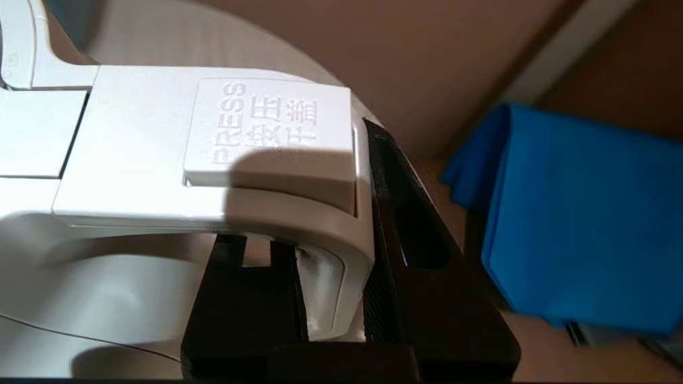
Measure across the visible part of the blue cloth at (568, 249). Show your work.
True size ≈ 24.2 cm
Edge pixels: (552, 323), (596, 123)
Size in the image = √((596 − 552)² + (323 − 123)²) = 205 px
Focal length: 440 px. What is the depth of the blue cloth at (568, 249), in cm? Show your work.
Distance = focal length × true size ÷ size in the image = 440 × 24.2 ÷ 205 = 51.9 cm
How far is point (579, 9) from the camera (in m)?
0.47
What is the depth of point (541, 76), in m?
0.54
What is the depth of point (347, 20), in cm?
47.1
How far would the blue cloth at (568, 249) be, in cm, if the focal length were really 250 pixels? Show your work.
Distance = focal length × true size ÷ size in the image = 250 × 24.2 ÷ 205 = 29.5 cm
